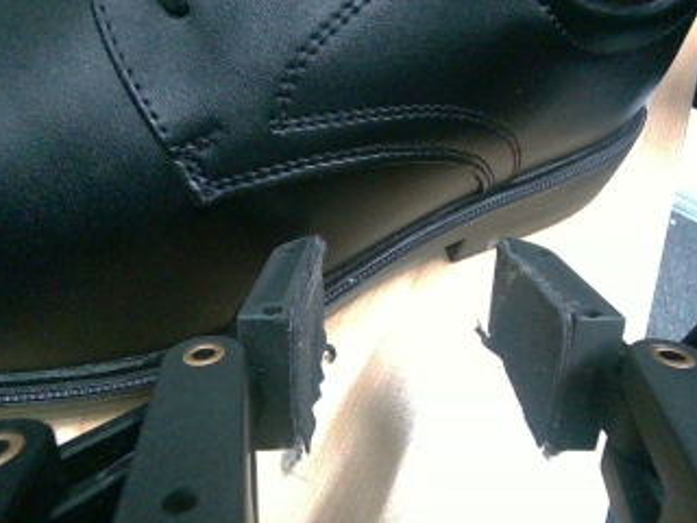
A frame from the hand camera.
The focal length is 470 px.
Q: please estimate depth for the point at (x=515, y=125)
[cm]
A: 13.4 cm
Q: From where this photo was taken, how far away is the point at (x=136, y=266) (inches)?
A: 4.9 in
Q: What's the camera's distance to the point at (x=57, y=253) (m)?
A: 0.118 m
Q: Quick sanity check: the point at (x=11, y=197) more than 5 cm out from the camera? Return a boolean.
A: true
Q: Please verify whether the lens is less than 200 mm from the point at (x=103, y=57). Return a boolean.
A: true
